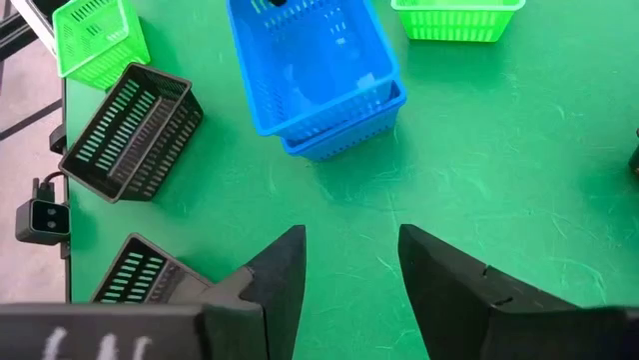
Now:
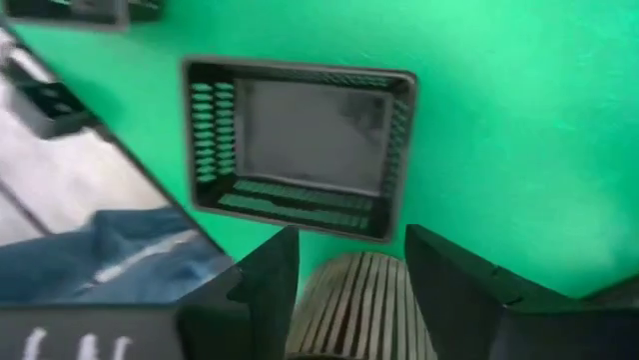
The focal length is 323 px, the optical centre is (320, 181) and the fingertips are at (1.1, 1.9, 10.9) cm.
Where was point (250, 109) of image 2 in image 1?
[168, 284]
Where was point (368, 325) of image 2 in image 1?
out of view
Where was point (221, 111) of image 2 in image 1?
[143, 276]
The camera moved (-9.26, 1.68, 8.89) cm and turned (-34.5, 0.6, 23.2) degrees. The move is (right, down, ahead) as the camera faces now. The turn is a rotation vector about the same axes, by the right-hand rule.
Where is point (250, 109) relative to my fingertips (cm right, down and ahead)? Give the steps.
Same point in image 1: (168, 284)
Lens distortion: small
Without the rotation = (168, 284) rotated by (34.5, -0.6, -23.2) degrees = (184, 140)
Parallax in x = 184 - 250 = -66 px
Pixels from centre = 184 - 320 = -136 px
Depth = (focal length * move right - pixels from centre * move ahead) / parallax = (323 * (-9.26) - (-136) * 8.89) / (-66) = (-2990.98 - (-1209.04)) / (-66) = -1781.94 / (-66) = 27.0 cm
Right of the camera = (x - centre x) * depth / focal length = (250 - 320) * 27.0 / 323 = -5.9 cm
Down from the camera = (y - centre y) * depth / focal length = (109 - 181) * 27.0 / 323 = -6.0 cm
From the fingertips = (right, down, depth) - fingertips = (-5.9, -6.0, 27.0) - (1.1, 1.9, 10.9) = (-7.0, -7.9, 16.1) cm
Would the fingertips close on that exact spot? no
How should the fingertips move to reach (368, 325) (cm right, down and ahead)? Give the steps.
Same point in image 1: out of view, so can't triangulate
Estimated depth ≈ 21.3 cm
Right of the camera = (x - centre x) * depth / focal length = (368 - 320) * 21.3 / 323 = 3.2 cm
Down from the camera = (y - centre y) * depth / focal length = (325 - 181) * 21.3 / 323 = 9.5 cm
From the fingertips = (right, down, depth) - fingertips = (3.2, 9.5, 21.3) - (1.1, 1.9, 10.9) = (2.1, 7.6, 10.4) cm
Would the fingertips close on that exact spot? no
